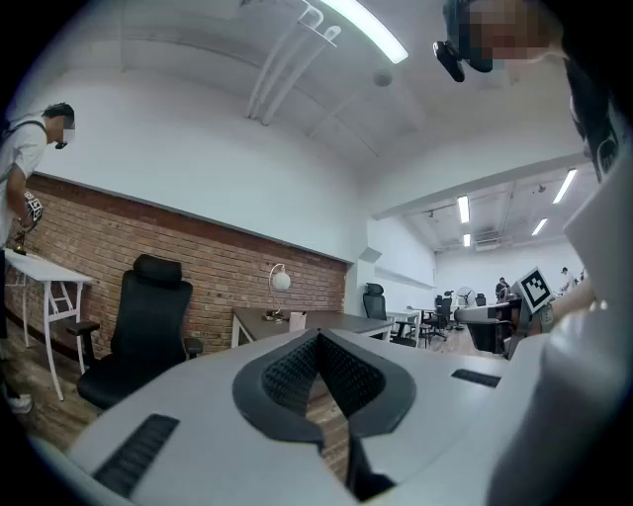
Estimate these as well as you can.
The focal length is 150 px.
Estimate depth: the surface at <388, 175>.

200 cm

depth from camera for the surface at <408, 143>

177 cm

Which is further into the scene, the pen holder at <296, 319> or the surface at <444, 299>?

the surface at <444, 299>

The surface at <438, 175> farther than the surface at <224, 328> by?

33 cm

